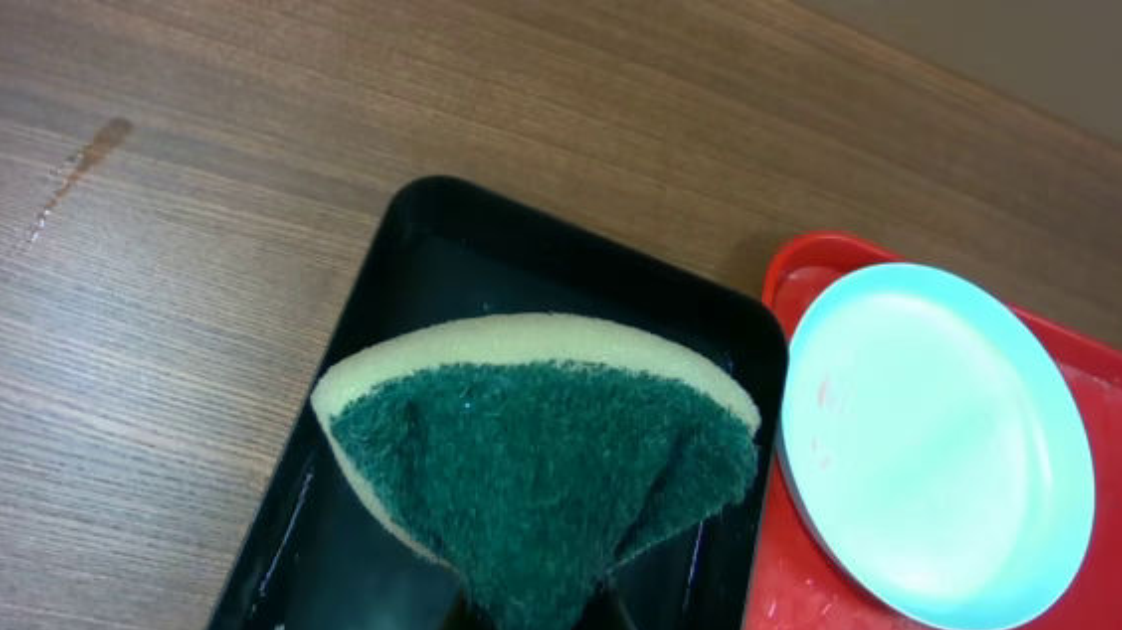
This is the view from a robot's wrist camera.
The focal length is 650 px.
(1) If this image were projected onto a see-through screen, is the plate at (934,436) on the left or right for viewers behind the screen?
[A] right
[B] left
Solution: B
(2) If the goal is to get the plate at (934,436) farther from the photo's vertical midline, should I tap its right or left side?
[A] right
[B] left
Solution: B
